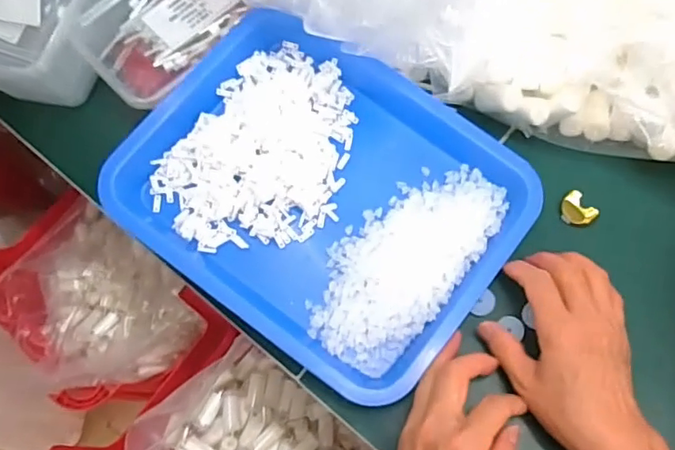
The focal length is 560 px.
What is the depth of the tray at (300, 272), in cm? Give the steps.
Endpoints: (180, 82), (476, 304)
Real span ≈ 28.8 cm
Span in pixels = √((476 − 180)² + (304 − 82)²) = 370 px
Distance from the camera = focal length × real span ÷ span in pixels = 560 × 28.8 ÷ 370 = 43.6 cm
